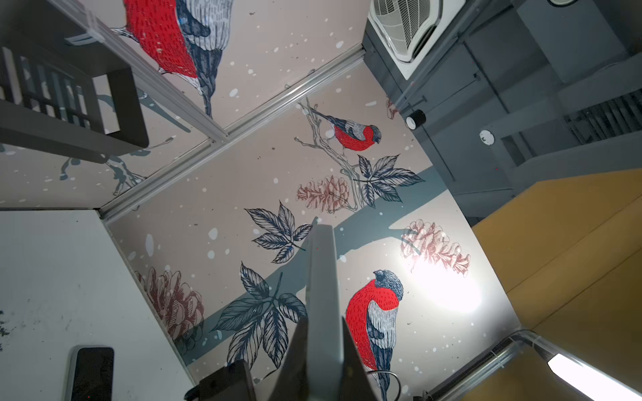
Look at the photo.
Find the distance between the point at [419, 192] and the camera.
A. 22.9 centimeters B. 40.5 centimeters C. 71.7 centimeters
C.
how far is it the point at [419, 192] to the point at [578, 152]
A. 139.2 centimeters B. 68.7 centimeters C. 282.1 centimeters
A.
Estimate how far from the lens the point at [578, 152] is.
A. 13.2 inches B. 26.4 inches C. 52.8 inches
C.
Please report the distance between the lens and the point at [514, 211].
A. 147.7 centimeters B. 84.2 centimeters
A.
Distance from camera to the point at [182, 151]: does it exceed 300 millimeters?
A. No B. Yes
B.
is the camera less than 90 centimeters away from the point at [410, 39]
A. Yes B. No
B.
